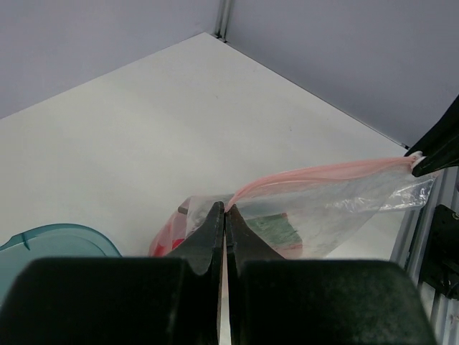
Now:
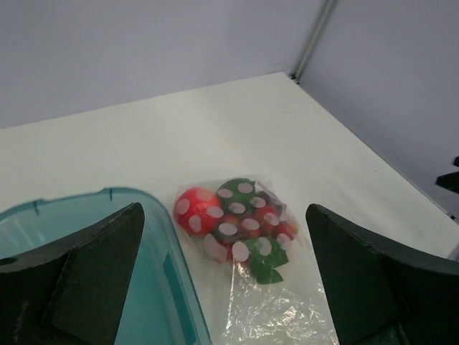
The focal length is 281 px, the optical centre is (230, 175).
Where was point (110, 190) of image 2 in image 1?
[23, 236]
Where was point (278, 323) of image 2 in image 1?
hidden
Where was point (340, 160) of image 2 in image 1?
[290, 117]
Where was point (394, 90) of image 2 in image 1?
[328, 28]
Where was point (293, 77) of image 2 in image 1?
[218, 36]
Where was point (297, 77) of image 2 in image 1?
[223, 35]
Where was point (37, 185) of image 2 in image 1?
out of view
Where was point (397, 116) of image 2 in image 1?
[336, 56]
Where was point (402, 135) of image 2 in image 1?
[344, 75]
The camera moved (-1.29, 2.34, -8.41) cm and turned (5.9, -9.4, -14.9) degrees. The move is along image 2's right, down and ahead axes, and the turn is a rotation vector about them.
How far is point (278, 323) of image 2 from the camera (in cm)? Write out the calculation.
In image 1: hidden, so can't triangulate
Depth by eye ≈ 44.2 cm
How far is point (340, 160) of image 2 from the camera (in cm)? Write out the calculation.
In image 1: (290, 117)
Lens distortion: small
With the camera's turn undone = (290, 117) rotated by (-5.9, 9.4, 14.9) degrees = (349, 168)
Parallax in x = 349 − 340 = 9 px, too small to triangulate
Depth by eye ≈ 73.5 cm
